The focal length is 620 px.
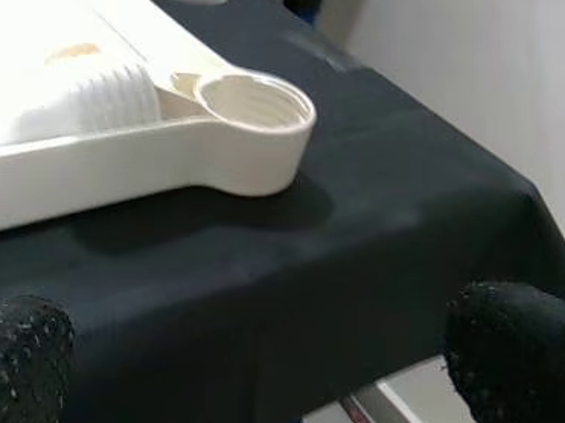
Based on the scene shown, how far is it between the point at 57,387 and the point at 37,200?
17.1 centimetres

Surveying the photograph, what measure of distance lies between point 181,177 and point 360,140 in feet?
0.41

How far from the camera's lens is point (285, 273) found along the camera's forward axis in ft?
0.86

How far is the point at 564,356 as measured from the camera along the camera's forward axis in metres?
0.08

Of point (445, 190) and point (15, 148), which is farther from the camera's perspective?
point (445, 190)

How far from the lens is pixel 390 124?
386 mm

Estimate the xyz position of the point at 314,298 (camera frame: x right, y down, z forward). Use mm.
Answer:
(14, 39, 275)

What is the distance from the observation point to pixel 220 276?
0.25m

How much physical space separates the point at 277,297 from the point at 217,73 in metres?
0.11

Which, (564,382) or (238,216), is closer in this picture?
(564,382)

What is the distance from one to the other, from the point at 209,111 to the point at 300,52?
18.2cm

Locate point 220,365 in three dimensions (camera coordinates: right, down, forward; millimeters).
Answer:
(-25, 63, 251)

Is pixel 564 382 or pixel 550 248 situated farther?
pixel 550 248

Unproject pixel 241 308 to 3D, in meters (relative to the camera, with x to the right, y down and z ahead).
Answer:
(-0.016, 0.039, 0.249)

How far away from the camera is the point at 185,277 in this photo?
9.56 inches

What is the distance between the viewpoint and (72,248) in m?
0.24

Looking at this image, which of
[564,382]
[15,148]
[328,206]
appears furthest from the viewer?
[328,206]

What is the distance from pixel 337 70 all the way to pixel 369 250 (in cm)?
17.8

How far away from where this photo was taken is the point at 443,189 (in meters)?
0.34

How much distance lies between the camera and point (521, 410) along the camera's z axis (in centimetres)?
8.2

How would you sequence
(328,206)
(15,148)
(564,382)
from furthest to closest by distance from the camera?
1. (328,206)
2. (15,148)
3. (564,382)

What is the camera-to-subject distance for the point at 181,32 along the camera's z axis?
1.006 ft

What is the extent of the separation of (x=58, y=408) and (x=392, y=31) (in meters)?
0.88
